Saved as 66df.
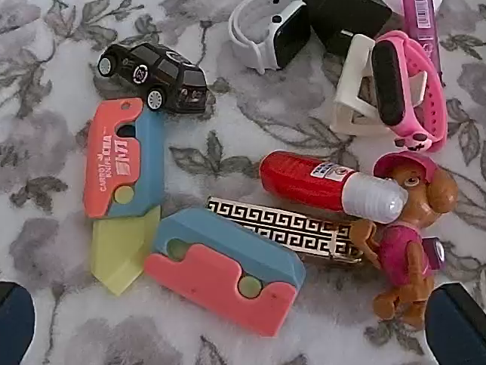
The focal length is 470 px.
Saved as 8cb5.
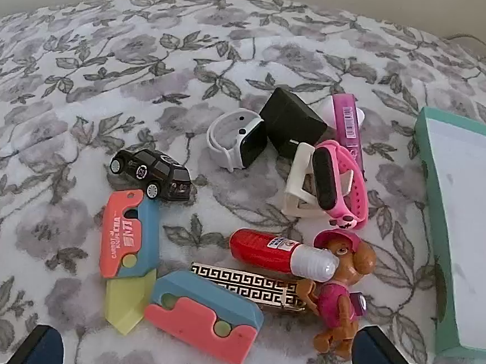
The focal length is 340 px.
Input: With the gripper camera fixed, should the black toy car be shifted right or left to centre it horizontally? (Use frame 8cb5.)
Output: right
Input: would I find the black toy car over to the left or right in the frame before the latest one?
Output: left
